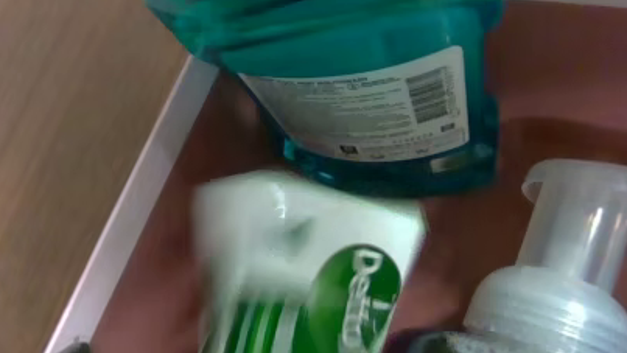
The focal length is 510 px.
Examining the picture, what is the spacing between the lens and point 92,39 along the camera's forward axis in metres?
0.311

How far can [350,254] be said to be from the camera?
11.9cm

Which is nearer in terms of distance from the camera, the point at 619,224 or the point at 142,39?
the point at 619,224

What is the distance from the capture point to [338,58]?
0.122 metres

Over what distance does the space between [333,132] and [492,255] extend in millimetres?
80

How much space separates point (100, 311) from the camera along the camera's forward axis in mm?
140

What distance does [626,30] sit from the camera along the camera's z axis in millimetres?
133

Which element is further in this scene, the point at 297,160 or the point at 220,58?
the point at 297,160

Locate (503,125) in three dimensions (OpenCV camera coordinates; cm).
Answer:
(7.2, -2.0, 20.2)

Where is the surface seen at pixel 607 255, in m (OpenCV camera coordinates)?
(0.084, 0.023, 0.153)

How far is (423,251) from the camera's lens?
0.657 ft

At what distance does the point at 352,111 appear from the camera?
145 mm

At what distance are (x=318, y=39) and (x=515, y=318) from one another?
3.74 inches

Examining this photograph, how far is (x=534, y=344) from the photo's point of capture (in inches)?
5.55

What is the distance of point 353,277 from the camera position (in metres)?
0.119

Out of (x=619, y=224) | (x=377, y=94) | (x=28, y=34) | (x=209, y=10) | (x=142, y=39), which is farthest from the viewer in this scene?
(x=28, y=34)

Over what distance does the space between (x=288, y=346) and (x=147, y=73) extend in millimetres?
216

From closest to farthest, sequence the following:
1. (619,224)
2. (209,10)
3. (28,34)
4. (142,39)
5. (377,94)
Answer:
(209,10) → (377,94) → (619,224) → (142,39) → (28,34)

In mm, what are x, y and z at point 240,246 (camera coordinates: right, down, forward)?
(-17, 16, 117)

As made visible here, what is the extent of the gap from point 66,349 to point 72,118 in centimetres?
19.4

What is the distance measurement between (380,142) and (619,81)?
0.227 ft

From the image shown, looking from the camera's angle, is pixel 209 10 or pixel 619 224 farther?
pixel 619 224

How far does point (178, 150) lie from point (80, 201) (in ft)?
0.468
